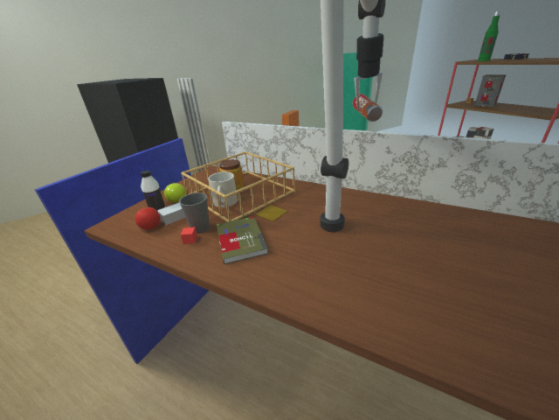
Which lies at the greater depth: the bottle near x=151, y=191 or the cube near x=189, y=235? the bottle
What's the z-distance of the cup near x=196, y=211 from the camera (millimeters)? ~777mm
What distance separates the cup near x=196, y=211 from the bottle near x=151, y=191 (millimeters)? ~233mm
